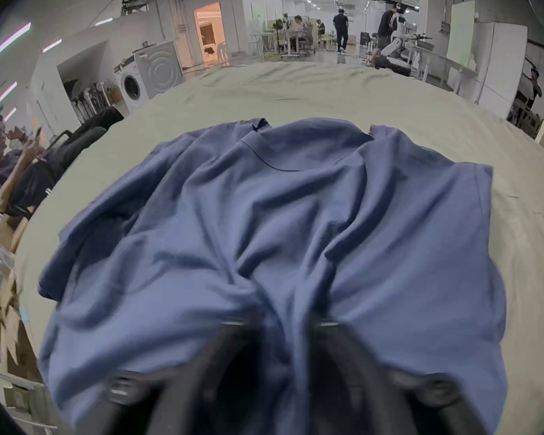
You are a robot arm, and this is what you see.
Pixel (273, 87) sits 38.2 centimetres from the camera.
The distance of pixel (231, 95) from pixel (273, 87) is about 9.4 centimetres.
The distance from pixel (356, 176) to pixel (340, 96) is 27.1 centimetres.
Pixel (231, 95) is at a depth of 37.3 centimetres.
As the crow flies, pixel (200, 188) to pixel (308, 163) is 10.2 centimetres.
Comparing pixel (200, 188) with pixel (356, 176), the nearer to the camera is pixel (356, 176).
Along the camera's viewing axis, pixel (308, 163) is 17.7 centimetres out.
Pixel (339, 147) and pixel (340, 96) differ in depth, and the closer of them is pixel (339, 147).
